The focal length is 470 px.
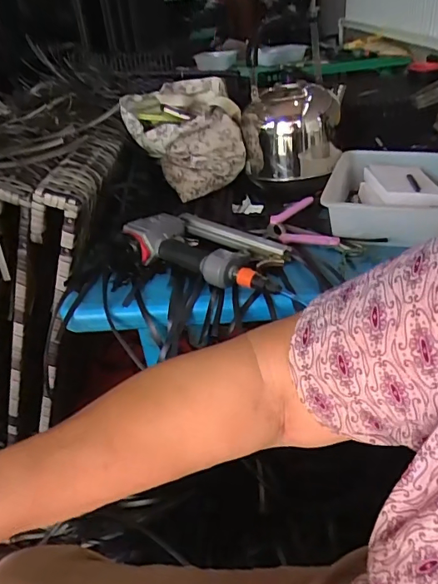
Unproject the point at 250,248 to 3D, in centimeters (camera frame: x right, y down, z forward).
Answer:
(4.9, -6.9, 73.4)

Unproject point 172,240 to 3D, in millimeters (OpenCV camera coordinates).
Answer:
(-74, -82, 742)

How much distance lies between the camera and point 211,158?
91.0cm

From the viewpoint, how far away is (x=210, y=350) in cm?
33.0

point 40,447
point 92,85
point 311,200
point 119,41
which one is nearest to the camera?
point 40,447

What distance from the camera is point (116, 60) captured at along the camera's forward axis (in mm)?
2473

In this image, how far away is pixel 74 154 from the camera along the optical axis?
747 millimetres

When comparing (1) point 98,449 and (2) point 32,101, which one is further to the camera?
(2) point 32,101

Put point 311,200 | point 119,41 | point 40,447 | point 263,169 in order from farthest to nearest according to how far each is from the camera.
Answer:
point 119,41 > point 263,169 > point 311,200 > point 40,447

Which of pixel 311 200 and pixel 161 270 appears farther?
pixel 311 200

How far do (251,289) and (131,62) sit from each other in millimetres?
2221

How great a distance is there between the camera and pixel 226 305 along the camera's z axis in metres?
0.661

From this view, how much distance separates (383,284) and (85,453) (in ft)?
0.631

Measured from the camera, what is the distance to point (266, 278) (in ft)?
2.138

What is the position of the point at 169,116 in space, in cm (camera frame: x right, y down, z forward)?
(-9.7, -34.5, 91.0)

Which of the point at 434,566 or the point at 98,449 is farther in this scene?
the point at 98,449

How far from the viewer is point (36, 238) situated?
26.55 inches

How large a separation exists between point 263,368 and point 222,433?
5.1cm

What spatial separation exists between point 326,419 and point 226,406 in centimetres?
6.3

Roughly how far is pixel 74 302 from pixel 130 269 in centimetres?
9.9

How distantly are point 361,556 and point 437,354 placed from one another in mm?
289

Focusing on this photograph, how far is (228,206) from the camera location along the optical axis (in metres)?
0.886

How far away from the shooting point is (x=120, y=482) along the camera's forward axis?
27.5cm
